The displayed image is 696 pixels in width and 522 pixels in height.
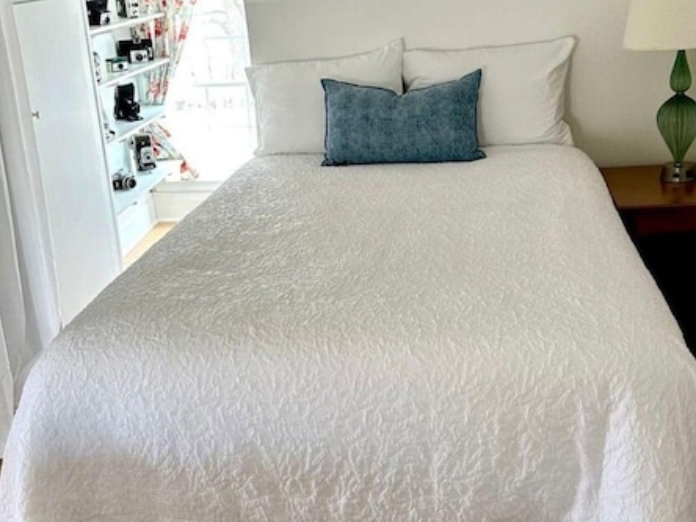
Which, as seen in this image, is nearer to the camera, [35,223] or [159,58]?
[35,223]

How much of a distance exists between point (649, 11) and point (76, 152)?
86.0 inches

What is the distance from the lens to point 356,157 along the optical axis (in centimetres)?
311

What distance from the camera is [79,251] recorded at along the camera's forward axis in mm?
3620

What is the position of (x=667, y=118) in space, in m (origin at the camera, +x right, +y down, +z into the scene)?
(1.09, -0.49, 3.10)

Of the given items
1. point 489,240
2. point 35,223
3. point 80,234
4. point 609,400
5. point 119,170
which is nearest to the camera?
point 609,400

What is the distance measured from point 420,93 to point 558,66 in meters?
0.54

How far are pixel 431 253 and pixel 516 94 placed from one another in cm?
127

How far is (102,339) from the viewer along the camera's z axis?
6.04 ft

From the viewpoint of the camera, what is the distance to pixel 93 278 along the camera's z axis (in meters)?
3.77

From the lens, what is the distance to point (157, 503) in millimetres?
1762

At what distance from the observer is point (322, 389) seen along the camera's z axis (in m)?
1.68

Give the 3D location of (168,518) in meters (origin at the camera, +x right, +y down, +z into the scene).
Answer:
(-0.35, 0.50, 1.77)

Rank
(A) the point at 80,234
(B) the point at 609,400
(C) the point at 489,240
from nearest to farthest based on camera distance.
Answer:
1. (B) the point at 609,400
2. (C) the point at 489,240
3. (A) the point at 80,234

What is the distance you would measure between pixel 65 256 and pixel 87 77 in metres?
0.76

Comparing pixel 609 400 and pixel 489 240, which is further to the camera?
pixel 489 240

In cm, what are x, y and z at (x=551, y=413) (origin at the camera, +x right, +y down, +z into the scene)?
(36, 27, 162)

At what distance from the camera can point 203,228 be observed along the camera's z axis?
248cm

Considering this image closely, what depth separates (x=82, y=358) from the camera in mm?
1806

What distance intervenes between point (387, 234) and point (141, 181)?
2.36 meters

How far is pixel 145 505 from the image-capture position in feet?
5.80

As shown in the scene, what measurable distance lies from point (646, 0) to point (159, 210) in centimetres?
287

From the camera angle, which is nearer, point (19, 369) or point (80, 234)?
point (19, 369)
